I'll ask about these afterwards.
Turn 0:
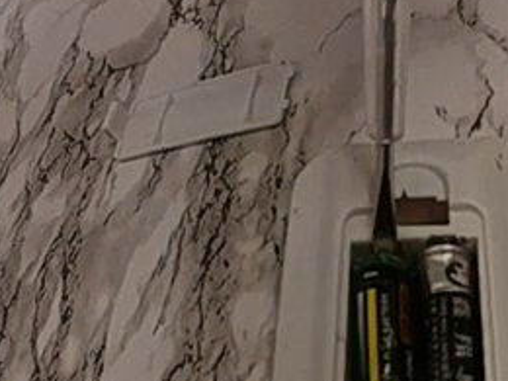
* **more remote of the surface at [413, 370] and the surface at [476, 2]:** The surface at [476, 2]
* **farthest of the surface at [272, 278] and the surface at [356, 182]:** The surface at [272, 278]
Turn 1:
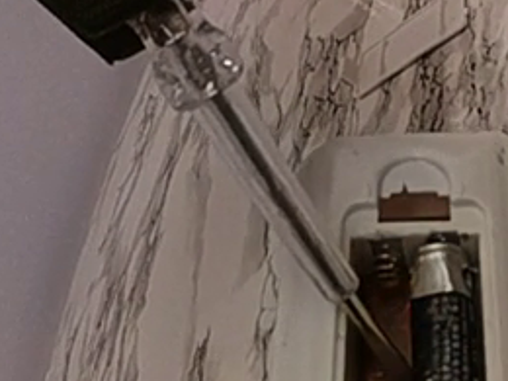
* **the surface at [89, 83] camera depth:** 674mm
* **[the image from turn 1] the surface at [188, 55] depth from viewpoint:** 87mm
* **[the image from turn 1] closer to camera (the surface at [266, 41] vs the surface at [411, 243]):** The surface at [411, 243]
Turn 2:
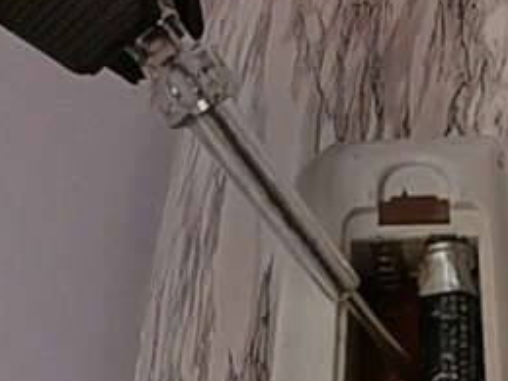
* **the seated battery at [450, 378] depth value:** 92mm
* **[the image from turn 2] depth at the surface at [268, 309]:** 263mm
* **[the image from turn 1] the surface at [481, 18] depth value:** 198mm
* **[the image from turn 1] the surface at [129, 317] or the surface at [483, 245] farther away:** The surface at [129, 317]
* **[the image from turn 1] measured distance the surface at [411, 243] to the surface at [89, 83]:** 613mm
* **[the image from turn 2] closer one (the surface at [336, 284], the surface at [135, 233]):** The surface at [336, 284]
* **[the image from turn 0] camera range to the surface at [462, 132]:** 146mm
